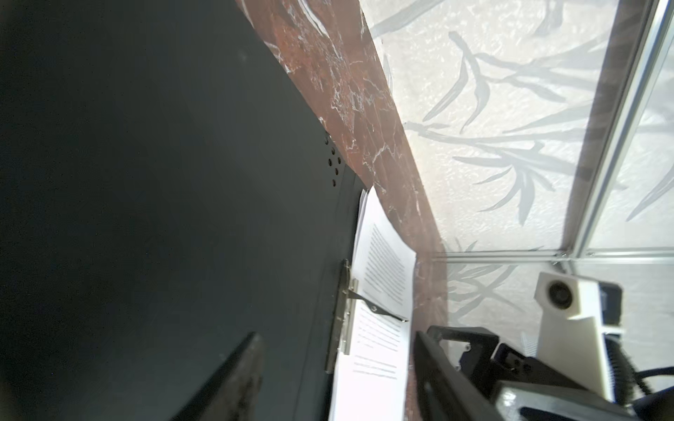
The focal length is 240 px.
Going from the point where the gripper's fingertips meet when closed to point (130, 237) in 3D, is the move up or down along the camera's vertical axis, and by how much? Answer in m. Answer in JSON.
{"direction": "up", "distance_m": 0.039}

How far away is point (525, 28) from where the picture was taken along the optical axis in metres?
0.401

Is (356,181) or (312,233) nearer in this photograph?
(312,233)

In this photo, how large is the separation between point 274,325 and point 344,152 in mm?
197

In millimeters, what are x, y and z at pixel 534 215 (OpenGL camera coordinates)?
(600, -17, -713)

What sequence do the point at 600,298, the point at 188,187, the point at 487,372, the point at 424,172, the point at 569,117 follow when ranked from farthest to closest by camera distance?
the point at 424,172
the point at 569,117
the point at 487,372
the point at 600,298
the point at 188,187

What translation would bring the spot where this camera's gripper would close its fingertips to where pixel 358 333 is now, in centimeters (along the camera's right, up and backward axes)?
(2.6, -8.0, -17.2)

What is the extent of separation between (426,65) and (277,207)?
0.459 m

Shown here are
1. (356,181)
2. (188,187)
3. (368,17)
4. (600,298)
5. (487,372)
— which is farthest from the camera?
(368,17)

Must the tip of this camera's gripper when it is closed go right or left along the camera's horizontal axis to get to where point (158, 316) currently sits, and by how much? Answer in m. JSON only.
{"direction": "left", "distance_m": 0.083}

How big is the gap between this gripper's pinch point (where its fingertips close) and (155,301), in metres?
0.086

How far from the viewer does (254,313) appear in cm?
15.6

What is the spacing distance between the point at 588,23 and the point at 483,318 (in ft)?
2.520

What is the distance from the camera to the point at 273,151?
0.186 meters

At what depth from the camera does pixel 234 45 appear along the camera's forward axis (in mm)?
165

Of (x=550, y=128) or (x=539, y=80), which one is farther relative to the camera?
(x=550, y=128)

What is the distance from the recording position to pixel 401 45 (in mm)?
459

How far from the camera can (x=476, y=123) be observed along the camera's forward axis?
0.543m

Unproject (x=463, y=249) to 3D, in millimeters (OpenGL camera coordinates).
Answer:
(499, -147, -926)

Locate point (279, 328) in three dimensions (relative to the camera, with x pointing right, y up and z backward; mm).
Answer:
(-41, -82, -173)

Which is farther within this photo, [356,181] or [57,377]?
[356,181]

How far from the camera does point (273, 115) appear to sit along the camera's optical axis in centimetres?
18.9

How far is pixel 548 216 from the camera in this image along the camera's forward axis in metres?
0.703

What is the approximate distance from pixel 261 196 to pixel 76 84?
0.327ft

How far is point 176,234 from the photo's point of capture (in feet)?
0.399

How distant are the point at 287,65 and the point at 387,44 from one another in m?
0.339
